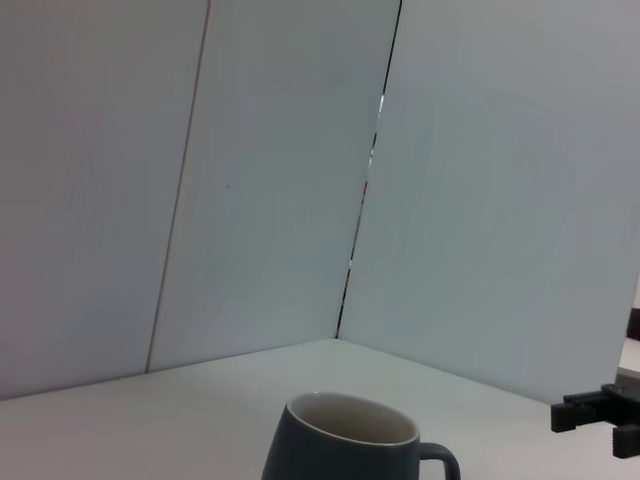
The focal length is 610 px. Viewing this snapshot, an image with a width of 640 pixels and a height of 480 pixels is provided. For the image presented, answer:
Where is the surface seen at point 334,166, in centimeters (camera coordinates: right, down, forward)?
(2.9, -10.4, 83.0)

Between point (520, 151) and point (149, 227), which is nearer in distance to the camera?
point (149, 227)

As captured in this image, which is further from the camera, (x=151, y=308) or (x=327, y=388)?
(x=327, y=388)

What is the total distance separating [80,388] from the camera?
568 millimetres

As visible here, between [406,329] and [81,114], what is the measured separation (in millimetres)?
563

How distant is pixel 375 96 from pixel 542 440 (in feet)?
1.639

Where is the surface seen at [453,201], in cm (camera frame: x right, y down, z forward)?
(19.8, -5.8, 86.2)

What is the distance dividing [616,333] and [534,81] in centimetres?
33.8

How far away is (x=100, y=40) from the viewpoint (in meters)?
0.506

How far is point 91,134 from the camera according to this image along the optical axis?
0.519 meters

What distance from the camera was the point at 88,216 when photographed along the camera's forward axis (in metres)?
0.534

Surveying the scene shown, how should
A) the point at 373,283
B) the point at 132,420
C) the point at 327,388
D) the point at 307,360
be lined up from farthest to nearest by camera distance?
the point at 373,283 → the point at 307,360 → the point at 327,388 → the point at 132,420

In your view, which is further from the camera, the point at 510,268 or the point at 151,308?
the point at 510,268

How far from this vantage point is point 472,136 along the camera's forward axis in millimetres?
848

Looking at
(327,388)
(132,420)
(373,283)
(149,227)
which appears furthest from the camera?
(373,283)

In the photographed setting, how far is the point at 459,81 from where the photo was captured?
85.8 centimetres

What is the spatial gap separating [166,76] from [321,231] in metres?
0.341

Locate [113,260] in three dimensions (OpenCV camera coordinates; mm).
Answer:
(-185, 16, 566)

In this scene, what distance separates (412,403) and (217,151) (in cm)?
35.8

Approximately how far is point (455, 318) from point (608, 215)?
239mm

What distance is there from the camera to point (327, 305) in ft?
2.954

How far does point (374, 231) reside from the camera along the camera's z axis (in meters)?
0.925

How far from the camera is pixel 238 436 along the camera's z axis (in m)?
0.522
